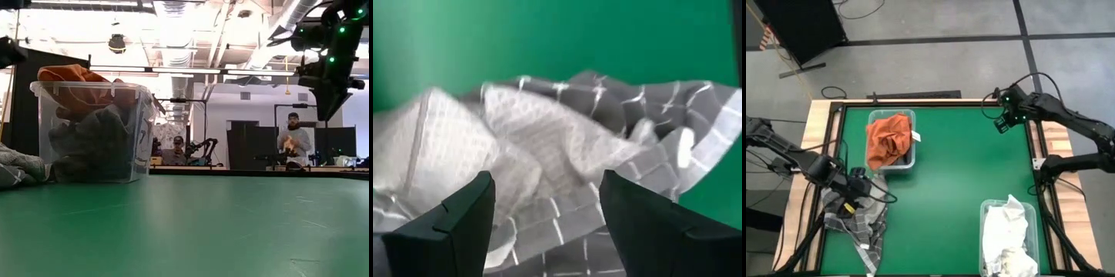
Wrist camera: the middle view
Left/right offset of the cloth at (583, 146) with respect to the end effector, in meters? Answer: 0.033 m right to line up with the cloth at (583, 146).
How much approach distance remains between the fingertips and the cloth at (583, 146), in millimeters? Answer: Looks like 72 mm.
